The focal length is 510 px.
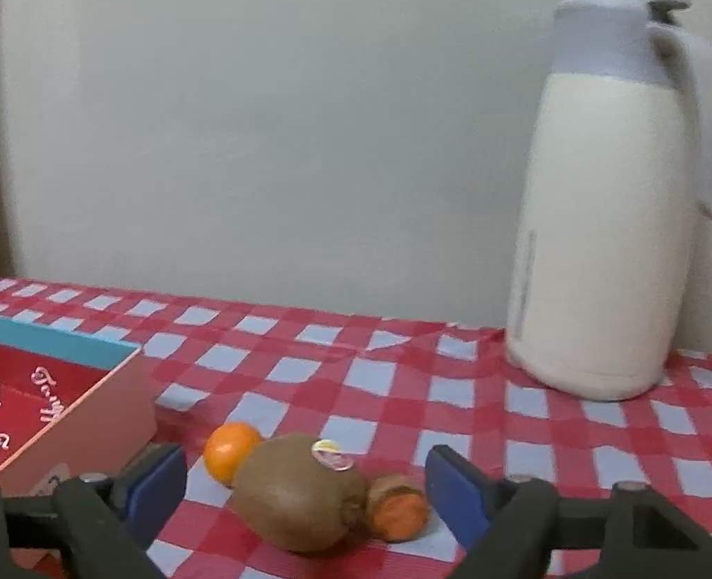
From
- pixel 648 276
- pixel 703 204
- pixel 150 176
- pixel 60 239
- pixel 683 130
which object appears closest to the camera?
pixel 703 204

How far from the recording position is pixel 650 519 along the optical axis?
75 mm

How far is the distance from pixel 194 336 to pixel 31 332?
0.143m

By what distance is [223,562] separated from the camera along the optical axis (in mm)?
196

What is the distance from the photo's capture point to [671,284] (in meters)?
0.299

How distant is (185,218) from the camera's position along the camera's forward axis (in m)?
0.508

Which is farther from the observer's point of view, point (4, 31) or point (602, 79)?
point (4, 31)

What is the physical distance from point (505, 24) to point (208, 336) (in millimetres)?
357

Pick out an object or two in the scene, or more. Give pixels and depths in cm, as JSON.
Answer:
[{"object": "cream thermos jug", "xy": [595, 206], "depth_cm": 29.0}, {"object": "small orange-brown fruit", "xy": [397, 508], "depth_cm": 20.6}, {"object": "small orange", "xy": [230, 450], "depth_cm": 23.3}, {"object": "brown kiwi", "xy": [305, 496], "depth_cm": 19.5}]

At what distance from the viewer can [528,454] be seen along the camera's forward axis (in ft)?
0.895

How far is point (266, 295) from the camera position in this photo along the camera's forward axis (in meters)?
0.515

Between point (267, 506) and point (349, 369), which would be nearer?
point (267, 506)

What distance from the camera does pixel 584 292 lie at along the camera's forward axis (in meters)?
0.308

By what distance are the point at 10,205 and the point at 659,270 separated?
0.704 m

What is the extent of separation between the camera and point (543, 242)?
12.68 inches

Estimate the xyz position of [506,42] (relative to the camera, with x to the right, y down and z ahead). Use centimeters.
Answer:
(12.8, -20.6, 38.5)

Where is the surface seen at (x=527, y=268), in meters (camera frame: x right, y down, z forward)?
(0.117, -0.015, 0.340)

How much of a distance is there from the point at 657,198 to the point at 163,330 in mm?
379
